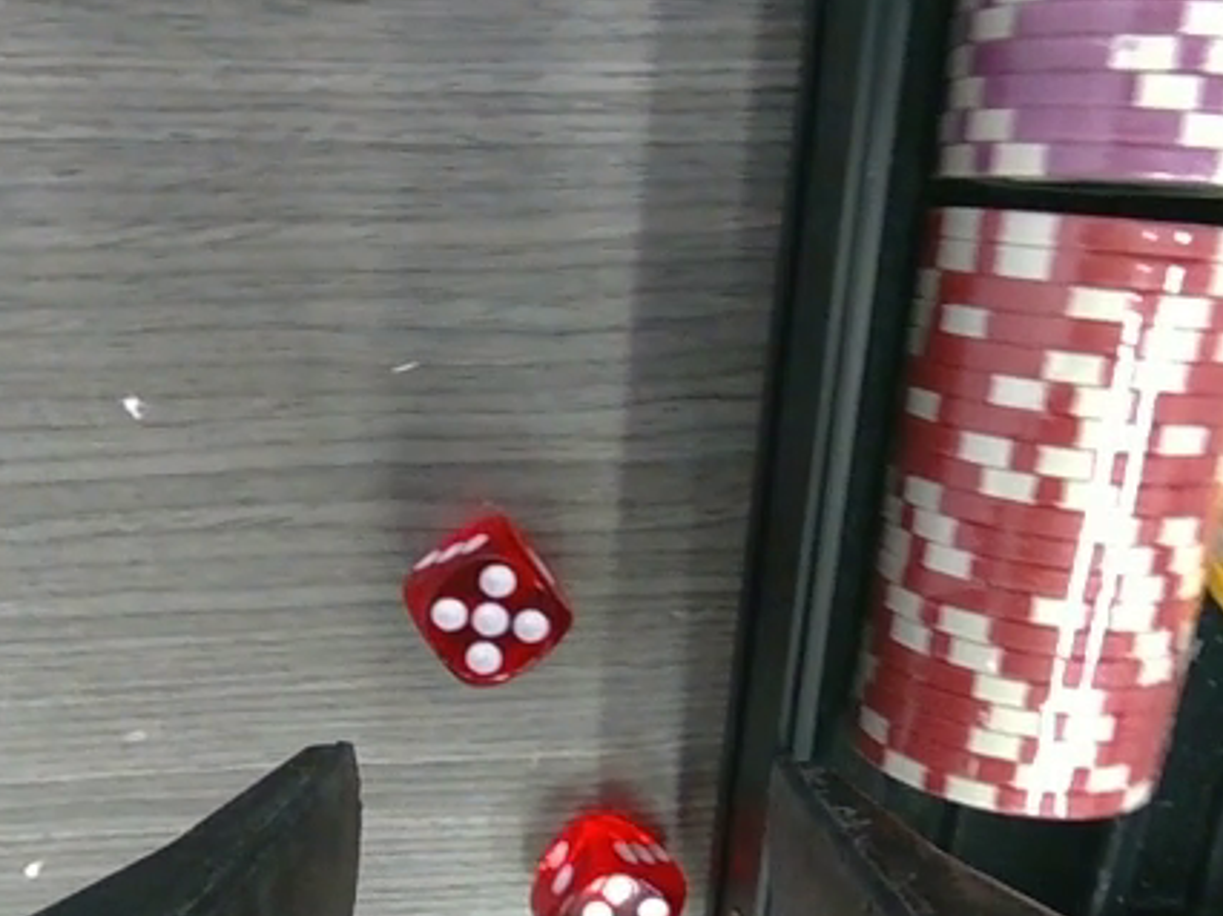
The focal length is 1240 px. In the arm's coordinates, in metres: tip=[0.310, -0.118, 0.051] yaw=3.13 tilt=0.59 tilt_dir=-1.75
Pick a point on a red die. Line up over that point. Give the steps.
Red die: pixel (492, 613)
Going straight down, the gripper lands at: (529, 674)
Error right in the picture ≈ -0.006 m
Error up in the picture ≈ 0.013 m
Picture right, in the arm's axes = (cos(yaw), sin(yaw)) = (cos(3.13), sin(3.13)) = (-1.000, 0.012)
Picture up, in the arm's axes = (-sin(yaw), cos(yaw)) = (-0.012, -1.000)
Move = error right × picture right + error up × picture up = -0.006 × (-1.000, 0.012) + 0.013 × (-0.012, -1.000) = (0.006, -0.013) m
New position = tip + move = (0.310, -0.118) + (0.006, -0.013) = (0.316, -0.131) m
Length of the move = √(0.006² + (-0.013)²) = 0.014 m
Lined up before the move (within 0.02 m)? 0.014 < 0.02, so yes
